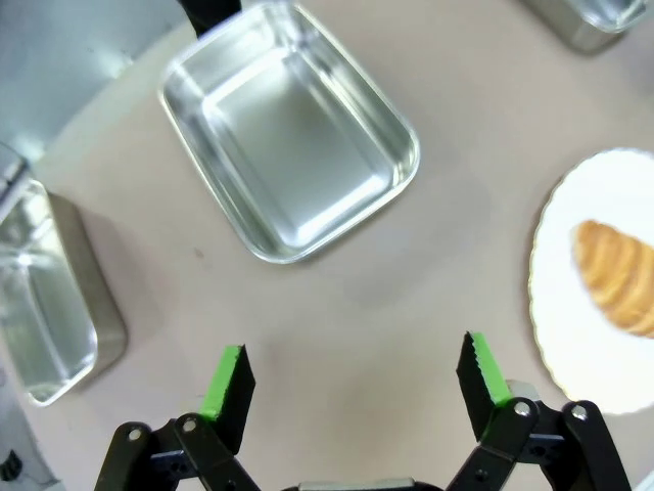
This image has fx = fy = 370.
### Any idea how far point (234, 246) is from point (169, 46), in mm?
~1565 millimetres.

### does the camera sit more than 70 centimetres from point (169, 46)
Yes.

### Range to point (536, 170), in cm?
~26.1 centimetres.

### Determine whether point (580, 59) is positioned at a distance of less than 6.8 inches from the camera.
No.

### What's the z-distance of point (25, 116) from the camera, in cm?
~149.9 centimetres.

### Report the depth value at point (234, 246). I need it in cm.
~28.5 centimetres.

